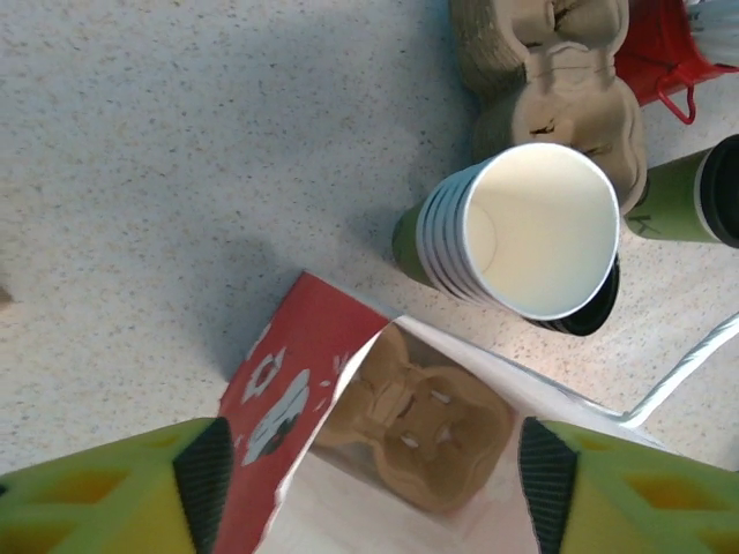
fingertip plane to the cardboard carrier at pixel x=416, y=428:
19.8 centimetres
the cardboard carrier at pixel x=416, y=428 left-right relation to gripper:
Right
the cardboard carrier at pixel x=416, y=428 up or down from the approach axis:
Down
